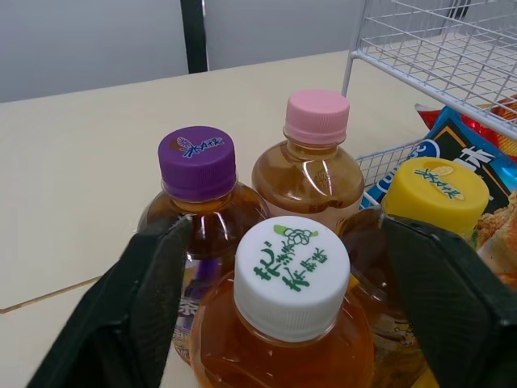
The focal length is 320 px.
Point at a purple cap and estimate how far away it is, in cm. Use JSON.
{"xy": [196, 155], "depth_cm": 11.4}
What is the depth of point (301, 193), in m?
0.16
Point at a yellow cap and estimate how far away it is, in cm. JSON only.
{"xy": [437, 191], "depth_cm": 10.0}
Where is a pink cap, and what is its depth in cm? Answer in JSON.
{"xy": [317, 116], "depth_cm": 14.1}
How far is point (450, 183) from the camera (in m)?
0.10
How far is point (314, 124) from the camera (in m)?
0.14
